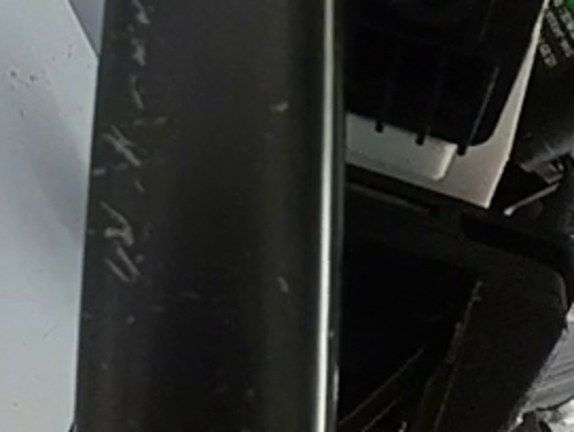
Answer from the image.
how far away is the scratched black faucet near (212,147) from the camera in this shot
In m, please. A rough figure will do. Number only.
Answer: 0.06
Of the two, point (126,151) and point (15,367), which one is farther back?
Answer: point (15,367)
Which of point (420,329) and point (329,111) is at the greater distance from the camera?
Answer: point (420,329)
Tell me the depth offset from point (460,231) to point (519,155). In m, please. A rough figure will do. Number only.
Answer: 0.06
